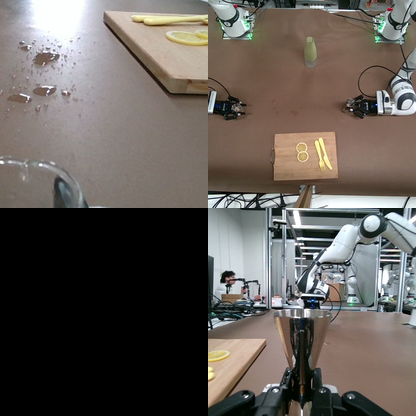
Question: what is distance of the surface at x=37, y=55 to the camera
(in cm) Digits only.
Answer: 41.6

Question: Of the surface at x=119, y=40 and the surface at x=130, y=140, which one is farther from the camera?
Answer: surface at x=119, y=40

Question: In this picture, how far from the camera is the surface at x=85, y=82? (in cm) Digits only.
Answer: 35.6

